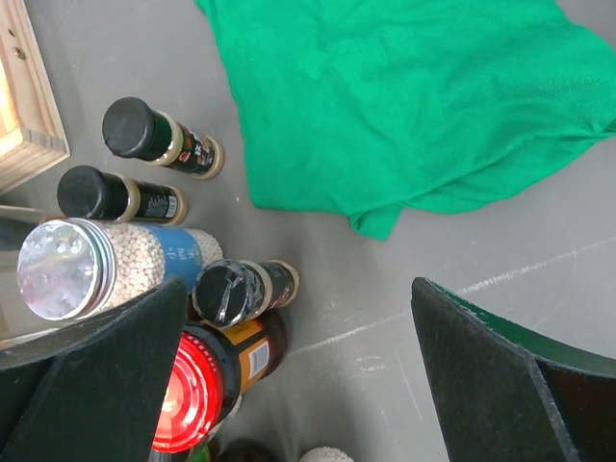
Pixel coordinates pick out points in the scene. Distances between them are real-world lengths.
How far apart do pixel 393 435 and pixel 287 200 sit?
21.0 cm

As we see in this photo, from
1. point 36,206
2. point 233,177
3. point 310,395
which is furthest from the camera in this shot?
point 36,206

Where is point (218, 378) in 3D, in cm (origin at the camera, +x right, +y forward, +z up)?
(-4.8, 20.1, -7.7)

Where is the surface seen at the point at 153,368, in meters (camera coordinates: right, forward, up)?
(-0.049, 0.118, -0.042)

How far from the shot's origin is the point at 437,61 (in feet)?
0.938

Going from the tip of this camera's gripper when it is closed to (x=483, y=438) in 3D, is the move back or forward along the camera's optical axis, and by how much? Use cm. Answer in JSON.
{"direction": "back", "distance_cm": 6.1}

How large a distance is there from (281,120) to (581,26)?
0.223 meters

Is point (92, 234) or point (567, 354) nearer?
point (567, 354)

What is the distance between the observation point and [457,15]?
0.290 m

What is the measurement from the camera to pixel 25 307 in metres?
0.403

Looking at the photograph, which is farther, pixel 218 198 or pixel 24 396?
pixel 218 198

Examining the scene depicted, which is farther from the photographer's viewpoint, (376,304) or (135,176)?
(135,176)

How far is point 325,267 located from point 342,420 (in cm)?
12.9

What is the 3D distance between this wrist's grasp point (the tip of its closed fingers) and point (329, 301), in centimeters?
17.6

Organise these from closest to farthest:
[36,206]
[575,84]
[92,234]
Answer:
[92,234]
[575,84]
[36,206]

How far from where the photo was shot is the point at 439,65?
0.283 meters

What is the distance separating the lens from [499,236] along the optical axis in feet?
0.942

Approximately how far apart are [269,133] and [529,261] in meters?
0.230

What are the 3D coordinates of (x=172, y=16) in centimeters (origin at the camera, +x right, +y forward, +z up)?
(-13.3, 36.6, 21.4)

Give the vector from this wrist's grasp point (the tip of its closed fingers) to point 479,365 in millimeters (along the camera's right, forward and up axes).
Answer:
(45, -60, -11)

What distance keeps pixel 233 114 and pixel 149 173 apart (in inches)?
4.04

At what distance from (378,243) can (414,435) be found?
15.6 cm

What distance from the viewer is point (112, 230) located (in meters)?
0.225

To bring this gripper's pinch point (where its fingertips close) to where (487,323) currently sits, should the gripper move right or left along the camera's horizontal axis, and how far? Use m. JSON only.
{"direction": "right", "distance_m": 0.049}

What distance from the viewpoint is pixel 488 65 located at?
10.57 inches

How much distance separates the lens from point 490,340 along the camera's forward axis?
8.5 cm

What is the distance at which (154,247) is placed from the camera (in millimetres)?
251
